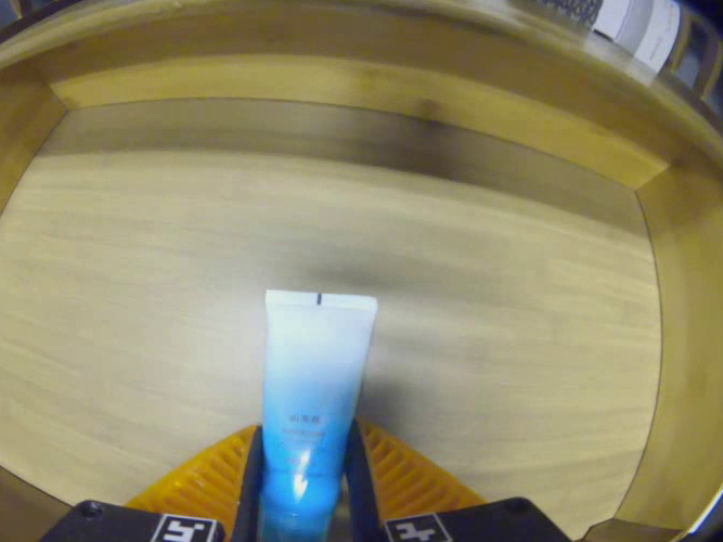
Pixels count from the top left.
Under 40 centimeters from the camera, the open wooden drawer at (301, 253)?
[A] No [B] Yes
B
Can you estimate how far the spot at pixel (500, 517) is from the white-to-blue tube at (312, 404)?
[A] 3.8 centimeters [B] 7.7 centimeters
B
Find the depth of the white-to-blue tube at (312, 404).
[A] 18.2 centimeters [B] 11.5 centimeters
B
